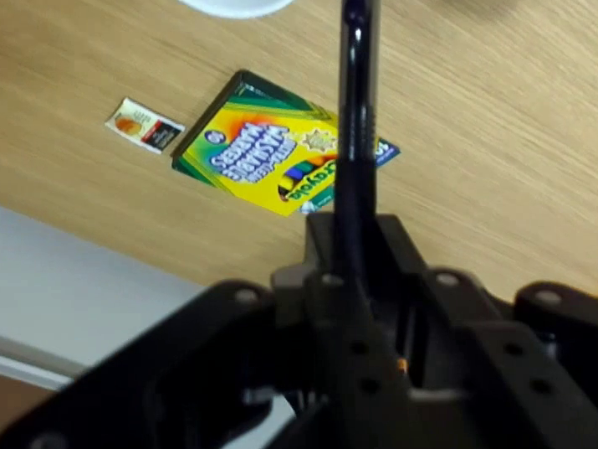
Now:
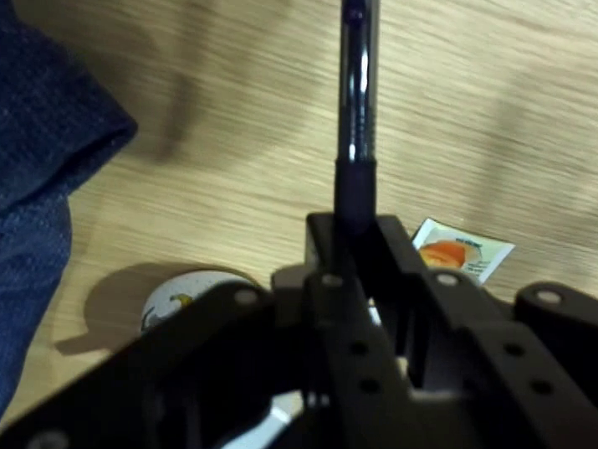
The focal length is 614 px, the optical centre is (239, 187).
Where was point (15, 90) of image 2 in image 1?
out of view
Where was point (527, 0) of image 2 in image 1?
out of view
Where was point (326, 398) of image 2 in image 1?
on the gripper
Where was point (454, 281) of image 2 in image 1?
on the gripper
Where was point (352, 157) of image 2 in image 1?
moved
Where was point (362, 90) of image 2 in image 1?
moved
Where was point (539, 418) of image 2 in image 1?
on the gripper
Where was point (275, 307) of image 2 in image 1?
on the gripper
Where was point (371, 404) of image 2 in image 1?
on the gripper
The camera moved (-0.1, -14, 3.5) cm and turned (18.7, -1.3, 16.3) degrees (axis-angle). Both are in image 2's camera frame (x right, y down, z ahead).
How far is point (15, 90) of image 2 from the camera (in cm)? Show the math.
In image 1: out of view, so can't triangulate
Estimated depth ≈ 19.4 cm
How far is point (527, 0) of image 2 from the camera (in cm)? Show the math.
In image 1: out of view, so can't triangulate
Estimated depth ≈ 25.9 cm
